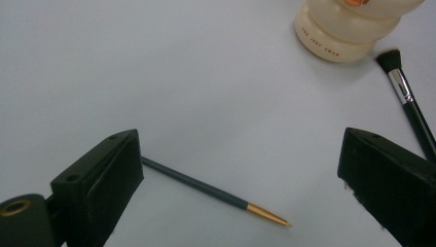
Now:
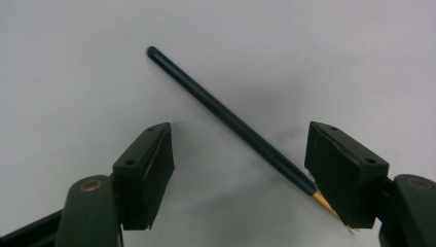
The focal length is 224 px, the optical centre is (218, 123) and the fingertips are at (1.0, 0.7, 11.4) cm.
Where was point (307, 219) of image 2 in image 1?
[253, 230]
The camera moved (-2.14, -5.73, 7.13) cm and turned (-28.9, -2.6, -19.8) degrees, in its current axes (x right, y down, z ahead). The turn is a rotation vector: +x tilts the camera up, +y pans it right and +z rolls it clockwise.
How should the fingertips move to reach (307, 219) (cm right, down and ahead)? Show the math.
In image 1: (253, 230)
Lens distortion: small
Corrected for the turn = (253, 230) rotated by (28.9, 2.6, 19.8) degrees = (243, 119)
Shift in y = 119 - 219 = -100 px
Pixels from centre = 119 - 123 = -4 px
Depth = (focal length * move down - pixels from centre * move ahead) / shift = (224 * (-5.73) - (-4) * 7.13) / (-100) = (-1283.52 - (-28.52)) / (-100) = -1255 / (-100) = 12.6 cm
Right of the camera = (x - centre x) * depth / focal length = (307 - 218) * 12.6 / 224 = 5.0 cm
Down from the camera = (y - centre y) * depth / focal length = (219 - 123) * 12.6 / 224 = 5.4 cm
From the fingertips = (right, down, depth) - fingertips = (5.0, 5.4, 12.6) - (1.0, 0.7, 11.4) = (4.0, 4.7, 1.2) cm
Is that point where the fingertips would close? no
